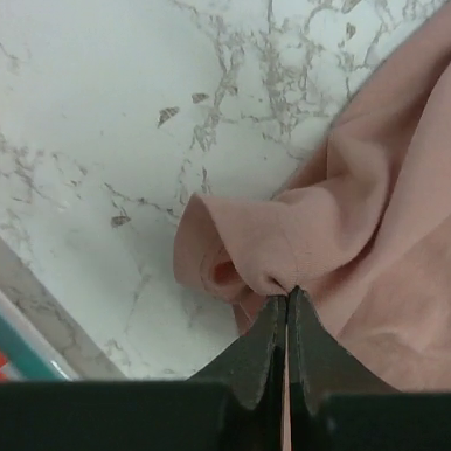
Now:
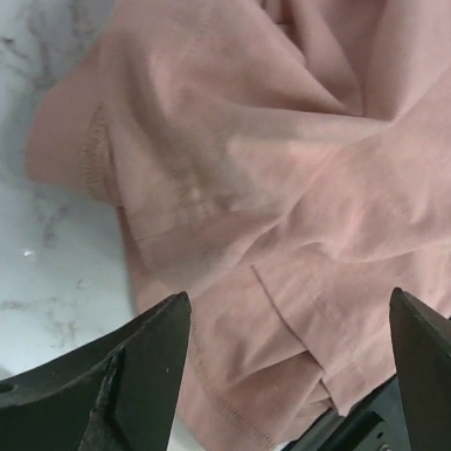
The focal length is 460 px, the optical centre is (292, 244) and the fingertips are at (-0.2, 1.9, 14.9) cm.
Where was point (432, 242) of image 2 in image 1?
out of view
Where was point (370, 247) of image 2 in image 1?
out of view
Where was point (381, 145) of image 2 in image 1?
[449, 248]
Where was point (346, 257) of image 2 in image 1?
[435, 351]
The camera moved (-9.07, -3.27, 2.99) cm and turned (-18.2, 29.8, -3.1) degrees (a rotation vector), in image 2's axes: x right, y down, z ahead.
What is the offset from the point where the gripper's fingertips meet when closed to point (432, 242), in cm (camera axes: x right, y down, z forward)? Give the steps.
Match in image 1: out of view, so can't triangulate
Depth by eye: about 26.4 cm
Right of the camera = (x - centre x) * depth / focal length = (432 - 292) * 26.4 / 460 = 8.0 cm
Down from the camera = (y - centre y) * depth / focal length = (242 - 244) * 26.4 / 460 = -0.1 cm
From the fingertips = (right, down, depth) - fingertips = (8.0, -0.1, 26.4) - (-0.2, 1.9, 14.9) = (8.2, -2.0, 11.5) cm
Between the fingers? no
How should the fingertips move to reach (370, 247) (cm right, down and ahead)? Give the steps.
Match in image 1: out of view, so can't triangulate
Depth by eye: about 24.6 cm
Right of the camera = (x - centre x) * depth / focal length = (370 - 292) * 24.6 / 460 = 4.2 cm
Down from the camera = (y - centre y) * depth / focal length = (247 - 244) * 24.6 / 460 = 0.2 cm
From the fingertips = (right, down, depth) - fingertips = (4.2, 0.2, 24.6) - (-0.2, 1.9, 14.9) = (4.4, -1.7, 9.7) cm
Between the fingers? no
